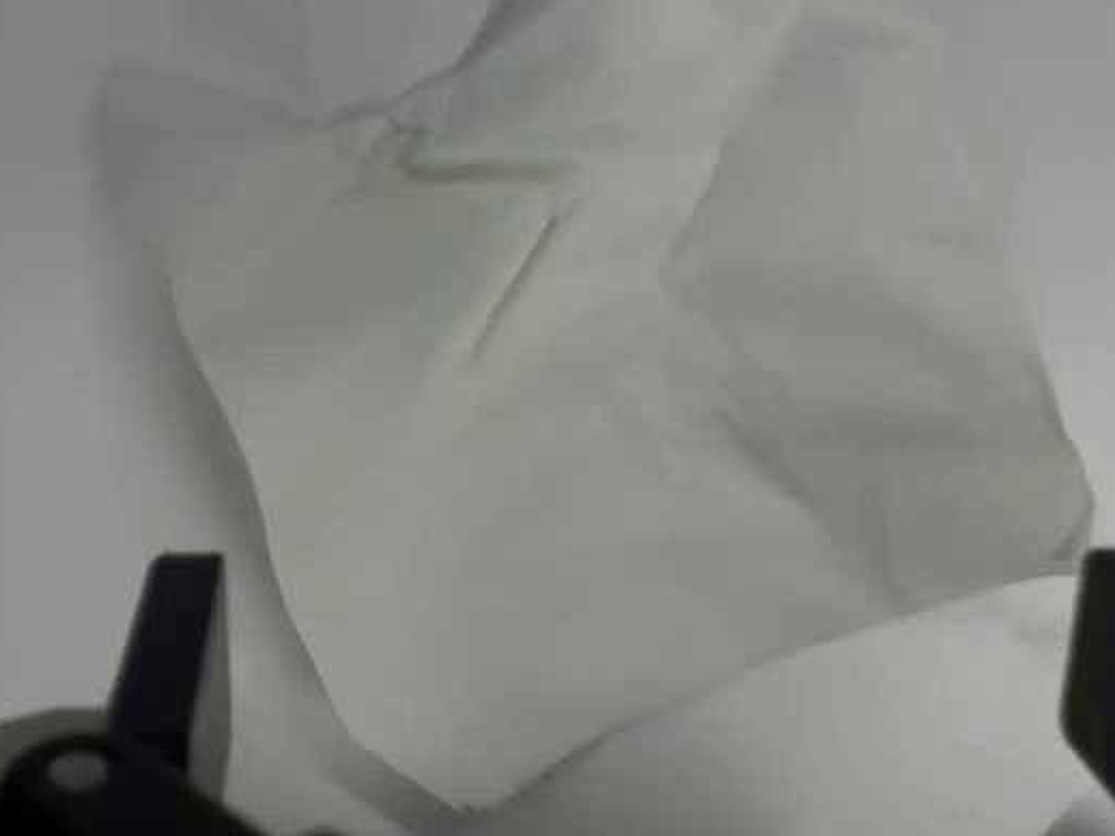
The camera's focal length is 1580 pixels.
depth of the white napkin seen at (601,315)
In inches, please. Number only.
9.5

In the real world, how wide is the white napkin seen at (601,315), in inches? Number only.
4.3

